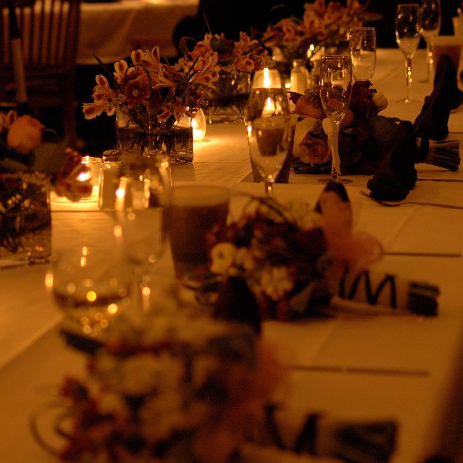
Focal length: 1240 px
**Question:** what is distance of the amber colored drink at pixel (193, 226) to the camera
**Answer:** 157 cm.

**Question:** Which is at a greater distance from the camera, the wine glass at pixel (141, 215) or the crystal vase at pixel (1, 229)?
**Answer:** The crystal vase.

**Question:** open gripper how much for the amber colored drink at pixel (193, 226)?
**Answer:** 7 cm.

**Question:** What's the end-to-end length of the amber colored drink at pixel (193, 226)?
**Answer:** 13 cm.

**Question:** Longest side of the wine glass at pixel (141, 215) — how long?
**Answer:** 18 cm.

